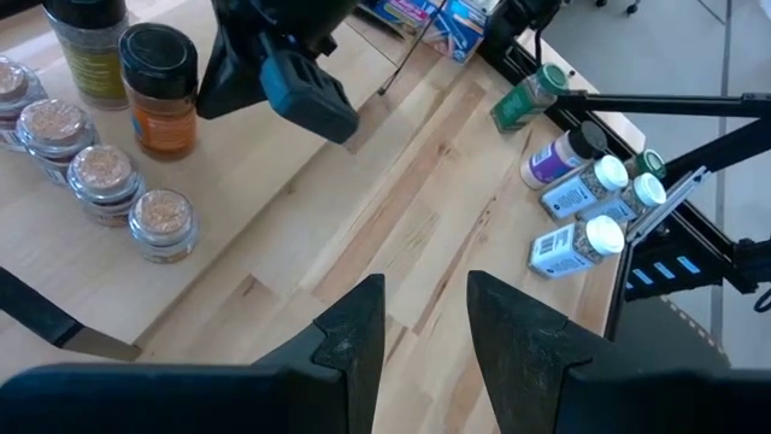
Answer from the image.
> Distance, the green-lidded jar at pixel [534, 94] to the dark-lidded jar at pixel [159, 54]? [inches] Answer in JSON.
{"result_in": 17}
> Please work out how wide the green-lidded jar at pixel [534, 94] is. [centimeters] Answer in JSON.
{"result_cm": 5}
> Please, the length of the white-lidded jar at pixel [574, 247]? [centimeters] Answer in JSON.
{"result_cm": 11}
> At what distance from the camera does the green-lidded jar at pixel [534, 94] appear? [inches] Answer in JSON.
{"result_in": 20}
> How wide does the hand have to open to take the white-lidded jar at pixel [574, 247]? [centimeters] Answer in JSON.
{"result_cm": 6}
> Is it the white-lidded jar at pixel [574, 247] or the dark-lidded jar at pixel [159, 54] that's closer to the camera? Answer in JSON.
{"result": "dark-lidded jar"}
